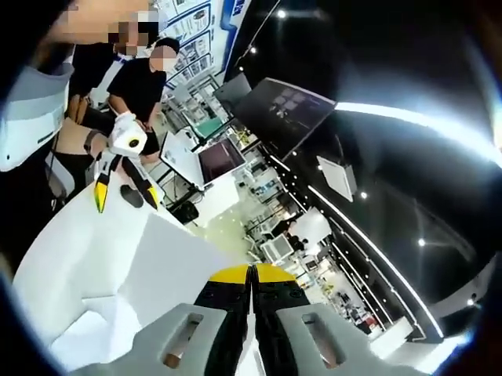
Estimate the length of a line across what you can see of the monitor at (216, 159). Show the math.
Real size: about 21.1 cm
Edge pixels: (202, 168), (237, 148)
Size in pixels = sqrt((237 - 202)^2 + (168 - 148)^2) = 40 px
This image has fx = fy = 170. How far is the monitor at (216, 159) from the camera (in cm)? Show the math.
Depth = focal length * real size / size in pixels = 170 * 21.1 / 40 = 89.7 cm
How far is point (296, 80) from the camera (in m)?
2.631
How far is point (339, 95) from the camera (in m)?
2.002
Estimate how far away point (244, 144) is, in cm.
346.0
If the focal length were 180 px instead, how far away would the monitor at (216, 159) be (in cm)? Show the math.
Depth = focal length * real size / size in pixels = 180 * 21.1 / 40 = 95.0 cm
